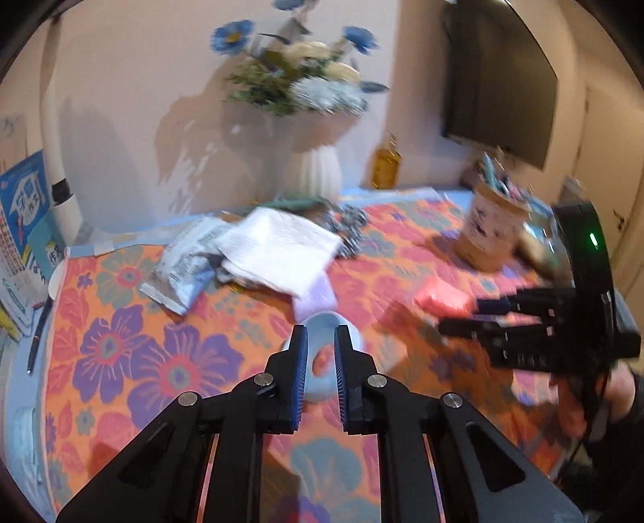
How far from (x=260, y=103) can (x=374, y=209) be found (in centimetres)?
26.1

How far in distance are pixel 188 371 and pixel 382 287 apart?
21.9 cm

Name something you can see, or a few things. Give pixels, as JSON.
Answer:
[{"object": "pale blue tape roll", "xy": [322, 374]}]

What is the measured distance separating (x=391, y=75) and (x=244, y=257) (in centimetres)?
47.2

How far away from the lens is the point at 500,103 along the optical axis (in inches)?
16.66

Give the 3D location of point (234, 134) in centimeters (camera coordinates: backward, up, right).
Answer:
(-35.2, 22.4, -14.2)

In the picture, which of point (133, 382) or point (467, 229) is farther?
point (467, 229)

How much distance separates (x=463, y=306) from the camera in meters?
0.193

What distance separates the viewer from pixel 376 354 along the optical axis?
0.682 feet

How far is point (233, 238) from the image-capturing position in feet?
0.836

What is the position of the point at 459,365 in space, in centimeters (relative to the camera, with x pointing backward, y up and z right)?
(-19.8, -9.3, 13.5)

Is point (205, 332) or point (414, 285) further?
point (414, 285)

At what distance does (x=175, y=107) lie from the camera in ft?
0.903

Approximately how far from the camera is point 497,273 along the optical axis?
1.033ft

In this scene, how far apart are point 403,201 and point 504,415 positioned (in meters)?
0.421

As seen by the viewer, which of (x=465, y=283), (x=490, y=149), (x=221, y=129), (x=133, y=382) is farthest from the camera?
(x=490, y=149)

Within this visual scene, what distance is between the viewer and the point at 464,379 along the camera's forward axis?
185 millimetres

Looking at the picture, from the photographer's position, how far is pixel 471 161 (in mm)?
648
